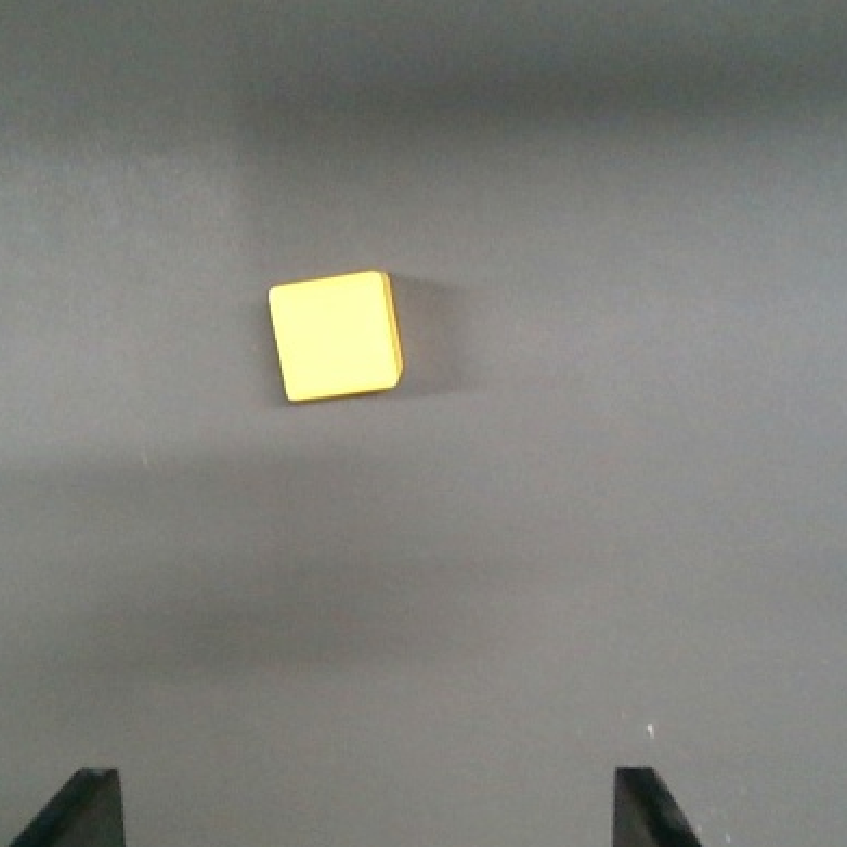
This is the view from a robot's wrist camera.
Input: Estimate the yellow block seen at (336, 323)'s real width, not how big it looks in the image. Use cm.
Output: 5.1 cm
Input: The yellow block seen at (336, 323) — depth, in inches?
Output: 14.2 in
